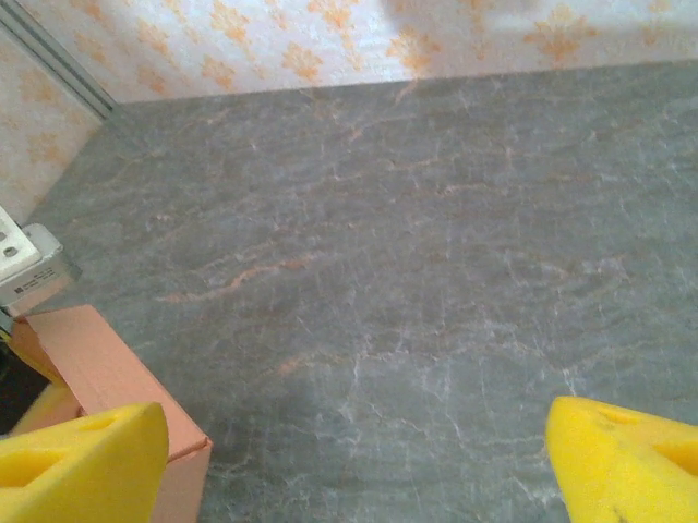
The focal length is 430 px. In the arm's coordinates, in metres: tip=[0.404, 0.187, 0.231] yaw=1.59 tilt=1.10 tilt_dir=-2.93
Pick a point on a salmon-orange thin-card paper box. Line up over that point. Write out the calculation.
Salmon-orange thin-card paper box: pixel (76, 348)
Going straight down, the gripper lands at: (478, 504)
Gap right in the image ≈ -0.200 m
Gap up in the image ≈ 0.074 m
Image right, in the arm's axes = (cos(yaw), sin(yaw)) = (cos(1.59), sin(1.59)) = (-0.019, 1.000)
Image up, in the arm's axes = (-sin(yaw), cos(yaw)) = (-1.000, -0.019)
Move = gap right * image right + gap up * image up = -0.200 * (-0.019, 1.000) + 0.074 * (-1.000, -0.019) = (-0.070, -0.201) m
Goal = tip + move = (0.404, 0.187) + (-0.070, -0.201) = (0.334, -0.014) m
Length of the move = sqrt((-0.070)^2 + (-0.201)^2) = 0.213 m
Lined up to begin with (within 0.02 m)? 0.213 >= 0.02, so no
